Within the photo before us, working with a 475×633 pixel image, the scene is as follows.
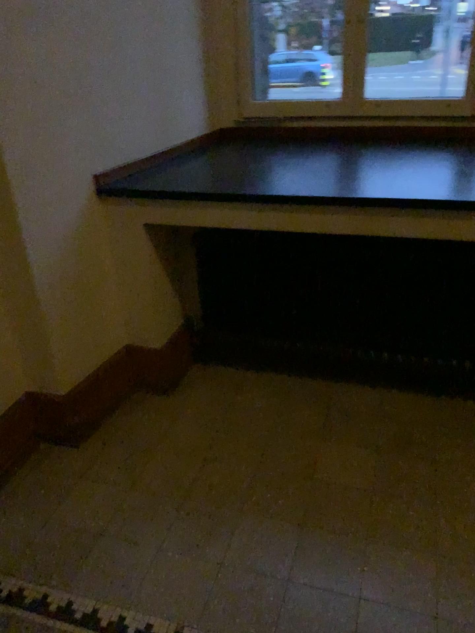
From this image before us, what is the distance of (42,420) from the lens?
2.03 m

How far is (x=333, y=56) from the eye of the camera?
8.03 ft

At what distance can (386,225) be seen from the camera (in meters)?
1.72

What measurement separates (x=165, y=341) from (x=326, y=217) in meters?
0.93

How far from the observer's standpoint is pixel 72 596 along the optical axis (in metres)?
1.49

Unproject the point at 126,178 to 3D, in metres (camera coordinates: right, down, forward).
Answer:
(-0.43, -0.51, 2.05)

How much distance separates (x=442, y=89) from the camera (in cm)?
236

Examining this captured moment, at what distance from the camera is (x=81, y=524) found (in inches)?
67.3

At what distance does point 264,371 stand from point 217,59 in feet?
5.00

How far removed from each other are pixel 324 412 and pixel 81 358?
99 centimetres

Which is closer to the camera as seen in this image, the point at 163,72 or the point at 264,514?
the point at 264,514

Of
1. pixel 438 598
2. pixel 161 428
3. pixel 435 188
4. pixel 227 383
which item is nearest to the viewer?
pixel 438 598

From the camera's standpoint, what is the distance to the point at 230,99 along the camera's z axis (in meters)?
2.67

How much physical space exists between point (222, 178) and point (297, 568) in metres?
1.76

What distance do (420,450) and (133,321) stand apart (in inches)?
48.7

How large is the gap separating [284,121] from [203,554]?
201 cm

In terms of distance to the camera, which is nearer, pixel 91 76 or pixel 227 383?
pixel 91 76

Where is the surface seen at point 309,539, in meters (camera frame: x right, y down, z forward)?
(0.22, 0.70, 1.62)

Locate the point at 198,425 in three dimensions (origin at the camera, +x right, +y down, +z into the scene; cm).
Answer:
(-15, 47, 213)

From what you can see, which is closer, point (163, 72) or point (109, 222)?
point (109, 222)

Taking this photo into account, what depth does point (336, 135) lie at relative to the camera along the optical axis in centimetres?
262

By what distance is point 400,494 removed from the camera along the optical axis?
1754mm

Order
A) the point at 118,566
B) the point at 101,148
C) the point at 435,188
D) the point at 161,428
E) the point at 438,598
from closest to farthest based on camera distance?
the point at 438,598 → the point at 118,566 → the point at 435,188 → the point at 101,148 → the point at 161,428
